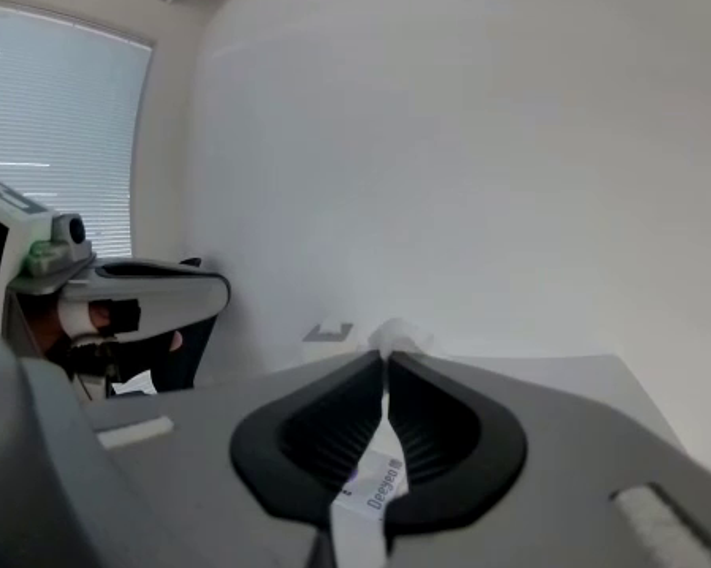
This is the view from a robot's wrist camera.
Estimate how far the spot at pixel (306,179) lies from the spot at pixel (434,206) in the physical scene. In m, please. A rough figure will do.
about 0.40 m

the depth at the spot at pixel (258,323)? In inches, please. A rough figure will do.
about 36 in

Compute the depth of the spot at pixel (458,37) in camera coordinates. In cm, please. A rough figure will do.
about 35 cm

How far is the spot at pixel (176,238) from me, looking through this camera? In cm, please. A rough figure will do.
about 113 cm

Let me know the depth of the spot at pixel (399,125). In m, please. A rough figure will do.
about 0.49 m

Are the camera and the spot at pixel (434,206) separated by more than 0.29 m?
yes

